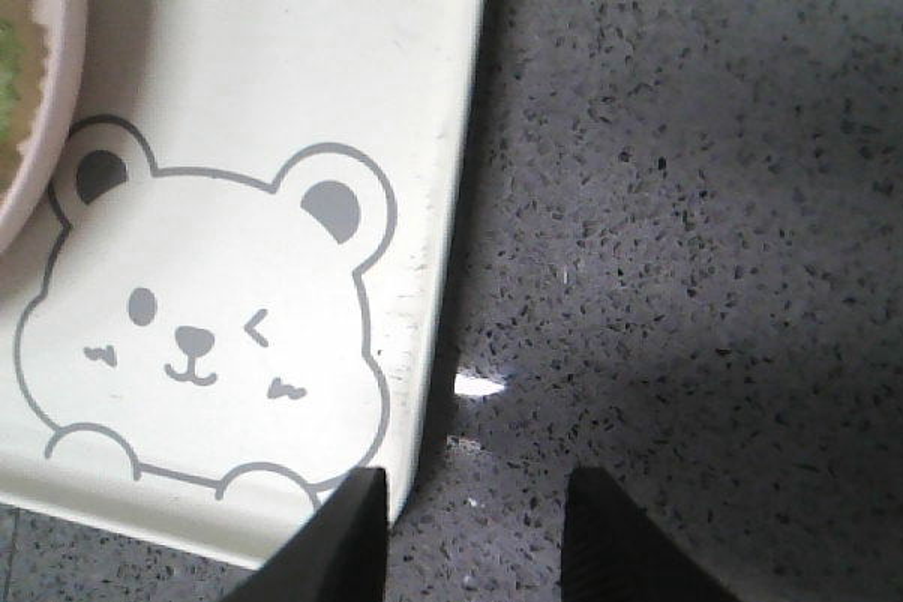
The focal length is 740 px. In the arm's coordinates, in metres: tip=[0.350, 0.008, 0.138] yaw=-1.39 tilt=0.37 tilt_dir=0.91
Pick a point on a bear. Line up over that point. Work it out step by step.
Bear: pixel (195, 326)
Spot straight below the gripper: (544, 429)
Offset right in the image ≈ -0.098 m
Offset up in the image ≈ 0.022 m
Image right, in the arm's axes = (cos(yaw), sin(yaw)) = (cos(-1.39), sin(-1.39)) = (0.180, -0.984)
Image up, in the arm's axes = (-sin(yaw), cos(yaw)) = (0.984, 0.180)
Move = offset right × image right + offset up × image up = -0.098 × (0.180, -0.984) + 0.022 × (0.984, 0.180) = (0.004, 0.100) m
Goal = tip + move = (0.350, 0.008) + (0.004, 0.100) = (0.354, 0.108) m
Length of the move = √(0.004² + 0.100²) = 0.100 m
Lined up before the move (within 0.02 m)? 0.100 ≥ 0.02, so no
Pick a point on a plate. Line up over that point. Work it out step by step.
Plate: pixel (38, 150)
Spot straight below the gripper: (544, 429)
Offset right in the image ≈ -0.122 m
Offset up in the image ≈ 0.066 m
Image right, in the arm's axes = (cos(yaw), sin(yaw)) = (cos(-1.39), sin(-1.39)) = (0.180, -0.984)
Image up, in the arm's axes = (-sin(yaw), cos(yaw)) = (0.984, 0.180)
Move = offset right × image right + offset up × image up = -0.122 × (0.180, -0.984) + 0.066 × (0.984, 0.180) = (0.043, 0.132) m
Goal = tip + move = (0.350, 0.008) + (0.043, 0.132) = (0.393, 0.140) m
Length of the move = √(0.043² + 0.132²) = 0.139 m
Lined up before the move (within 0.02 m)? 0.139 ≥ 0.02, so no
